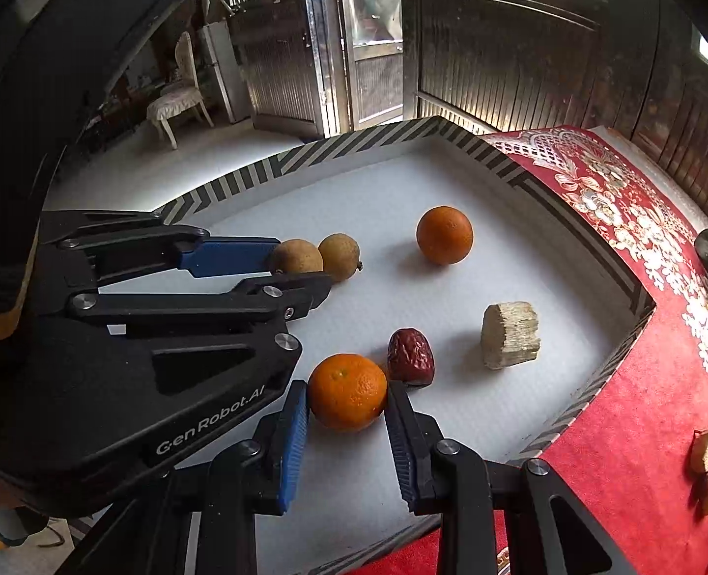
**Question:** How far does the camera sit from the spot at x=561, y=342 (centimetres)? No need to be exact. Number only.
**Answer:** 14

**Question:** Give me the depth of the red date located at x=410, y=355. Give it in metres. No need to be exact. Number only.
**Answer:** 0.13

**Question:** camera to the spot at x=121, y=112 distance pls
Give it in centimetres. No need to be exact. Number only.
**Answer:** 257

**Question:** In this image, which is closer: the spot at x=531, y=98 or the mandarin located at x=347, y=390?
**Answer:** mandarin located at x=347, y=390

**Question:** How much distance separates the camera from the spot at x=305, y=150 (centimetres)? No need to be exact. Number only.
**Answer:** 20

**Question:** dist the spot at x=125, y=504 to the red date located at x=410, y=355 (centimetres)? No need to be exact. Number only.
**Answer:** 12

